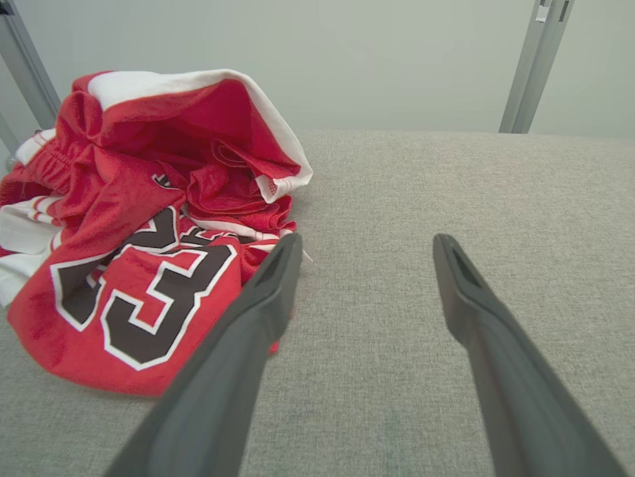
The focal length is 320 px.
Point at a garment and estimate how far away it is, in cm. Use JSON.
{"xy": [140, 224], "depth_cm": 17.7}
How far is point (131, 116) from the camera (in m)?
0.158
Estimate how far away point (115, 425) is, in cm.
15.5
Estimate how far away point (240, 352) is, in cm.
6.7
